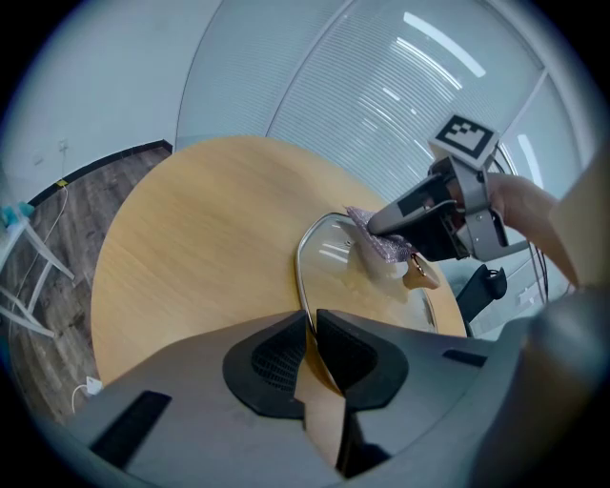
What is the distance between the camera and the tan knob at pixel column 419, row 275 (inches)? 6.7 inches
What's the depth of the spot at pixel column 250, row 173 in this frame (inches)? 8.1 inches
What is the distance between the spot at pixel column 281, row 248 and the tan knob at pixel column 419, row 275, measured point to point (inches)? 7.6 inches
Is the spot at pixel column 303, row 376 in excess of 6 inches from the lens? no
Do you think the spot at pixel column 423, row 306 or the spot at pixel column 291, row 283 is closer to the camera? the spot at pixel column 291, row 283
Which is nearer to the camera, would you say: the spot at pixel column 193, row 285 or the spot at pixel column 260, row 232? the spot at pixel column 193, row 285
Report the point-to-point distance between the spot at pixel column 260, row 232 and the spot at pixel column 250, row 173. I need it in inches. 4.8 inches
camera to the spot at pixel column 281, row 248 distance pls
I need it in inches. 5.7 inches
